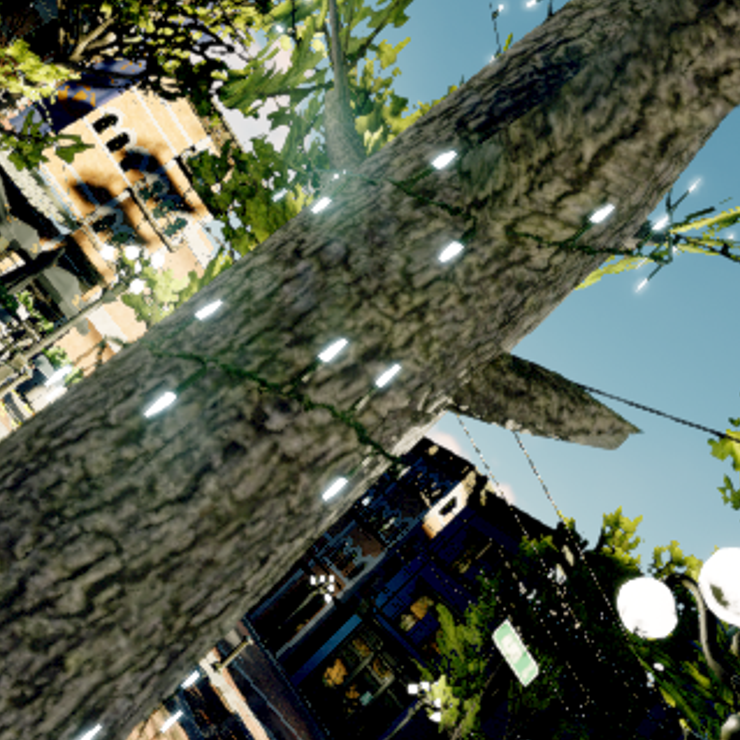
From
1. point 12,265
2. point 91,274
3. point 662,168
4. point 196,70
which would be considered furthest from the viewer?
point 91,274

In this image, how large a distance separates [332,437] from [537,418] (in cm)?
26

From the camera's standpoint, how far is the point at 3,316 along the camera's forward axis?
14794 mm

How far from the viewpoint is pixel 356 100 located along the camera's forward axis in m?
13.8

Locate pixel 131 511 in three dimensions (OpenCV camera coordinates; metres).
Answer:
(-0.21, 0.12, 0.68)

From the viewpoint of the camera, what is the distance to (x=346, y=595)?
3381 cm

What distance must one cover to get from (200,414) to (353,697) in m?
31.2

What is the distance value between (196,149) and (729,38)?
32912mm

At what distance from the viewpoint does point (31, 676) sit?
648mm

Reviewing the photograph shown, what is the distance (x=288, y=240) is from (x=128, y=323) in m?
36.5

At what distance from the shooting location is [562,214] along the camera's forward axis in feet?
2.61

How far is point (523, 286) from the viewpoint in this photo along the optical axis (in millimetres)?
846

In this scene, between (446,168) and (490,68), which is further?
(490,68)

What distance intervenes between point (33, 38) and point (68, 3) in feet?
8.59

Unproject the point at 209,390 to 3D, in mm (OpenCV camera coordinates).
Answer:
(-157, 16, 723)

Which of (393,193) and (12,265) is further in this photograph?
(12,265)

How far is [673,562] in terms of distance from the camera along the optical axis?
72.5 ft

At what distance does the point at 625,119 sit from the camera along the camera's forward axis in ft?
2.33

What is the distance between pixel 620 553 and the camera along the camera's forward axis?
2296 centimetres

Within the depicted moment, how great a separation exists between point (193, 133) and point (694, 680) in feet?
101

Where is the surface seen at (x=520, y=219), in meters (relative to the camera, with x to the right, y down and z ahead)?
(0.16, -0.17, 0.80)

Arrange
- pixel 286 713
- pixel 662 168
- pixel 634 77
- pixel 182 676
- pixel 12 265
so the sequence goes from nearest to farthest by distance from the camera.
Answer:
1. pixel 634 77
2. pixel 182 676
3. pixel 662 168
4. pixel 286 713
5. pixel 12 265
